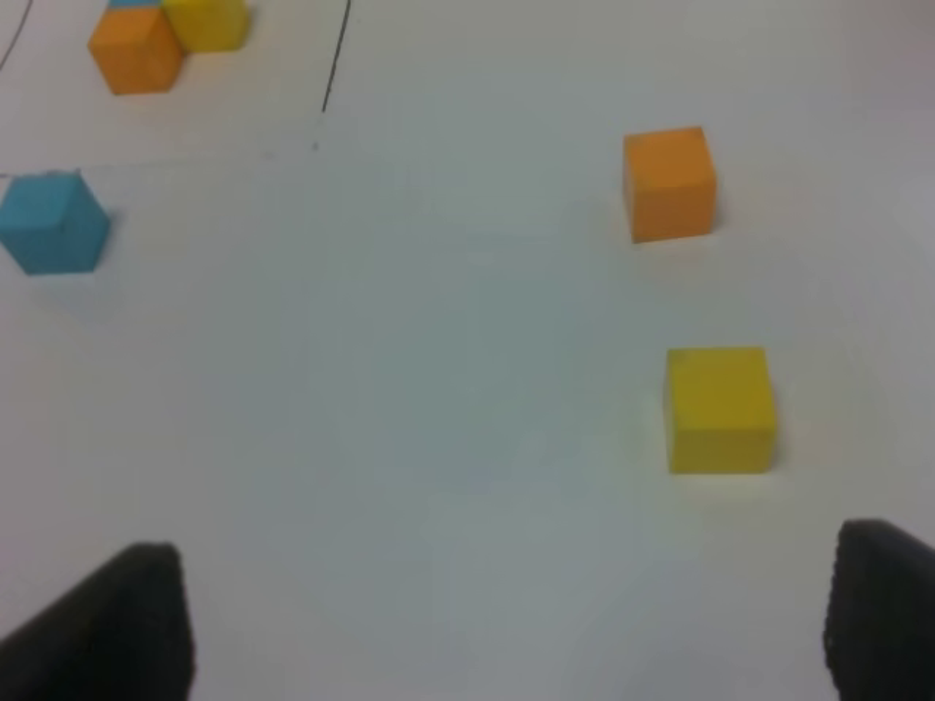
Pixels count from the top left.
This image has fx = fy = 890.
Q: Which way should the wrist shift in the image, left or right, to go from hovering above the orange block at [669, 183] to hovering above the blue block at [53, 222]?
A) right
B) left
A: B) left
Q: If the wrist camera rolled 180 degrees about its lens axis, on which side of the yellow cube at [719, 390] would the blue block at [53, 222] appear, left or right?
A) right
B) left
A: A) right
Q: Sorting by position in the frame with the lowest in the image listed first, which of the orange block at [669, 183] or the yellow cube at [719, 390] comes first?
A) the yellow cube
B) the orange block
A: A) the yellow cube
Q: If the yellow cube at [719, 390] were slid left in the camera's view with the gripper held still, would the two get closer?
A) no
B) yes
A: B) yes
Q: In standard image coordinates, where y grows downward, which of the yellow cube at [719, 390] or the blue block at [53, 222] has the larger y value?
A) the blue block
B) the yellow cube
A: B) the yellow cube
